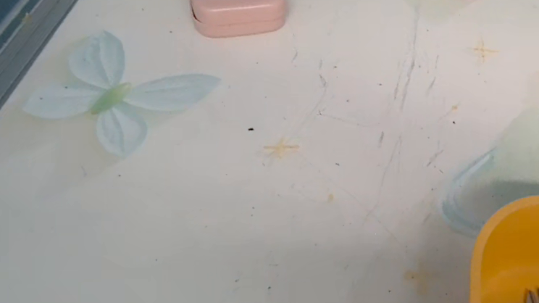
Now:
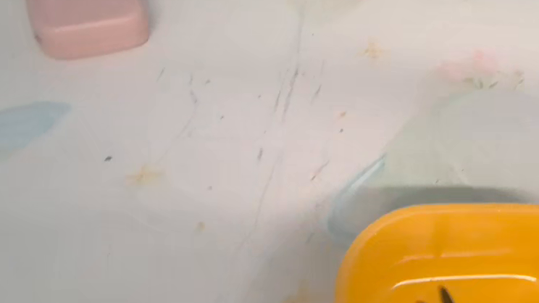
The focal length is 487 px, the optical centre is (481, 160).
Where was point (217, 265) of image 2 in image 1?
[346, 235]
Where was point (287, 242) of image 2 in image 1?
[407, 220]
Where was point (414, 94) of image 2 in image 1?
[520, 94]
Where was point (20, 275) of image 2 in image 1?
[179, 225]
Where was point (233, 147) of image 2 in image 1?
[358, 128]
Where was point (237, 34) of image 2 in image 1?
[360, 25]
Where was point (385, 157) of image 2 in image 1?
[494, 151]
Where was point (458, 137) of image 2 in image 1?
out of view
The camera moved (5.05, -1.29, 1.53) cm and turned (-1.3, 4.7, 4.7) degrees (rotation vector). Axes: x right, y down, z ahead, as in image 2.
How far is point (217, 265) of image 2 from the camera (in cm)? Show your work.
In image 1: (346, 235)
Lens distortion: small, but non-square pixels can throw off triangulation
Depth by eye ≈ 29.9 cm
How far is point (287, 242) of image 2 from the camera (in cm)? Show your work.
In image 1: (407, 220)
Lens distortion: small, but non-square pixels can throw off triangulation
Depth by eye ≈ 31.6 cm
